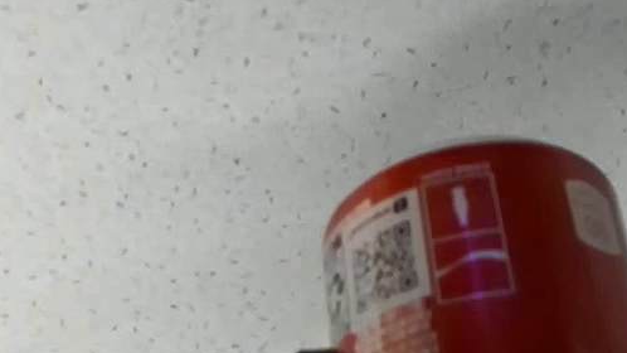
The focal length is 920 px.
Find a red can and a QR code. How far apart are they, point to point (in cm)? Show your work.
Red can: at (486, 304), depth ≈ 14.3 cm
QR code: at (385, 269), depth ≈ 15.4 cm
Gap across the image ≈ 1.6 cm
Depth gap = 15.4 - 14.3 = 1.1 cm
Distance = sqrt(gap across the image^2 + depth gap^2) = sqrt(1.6^2 + 1.1^2) = 1.9 cm
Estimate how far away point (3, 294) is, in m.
0.350
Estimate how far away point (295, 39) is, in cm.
30.1
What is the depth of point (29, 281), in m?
0.348
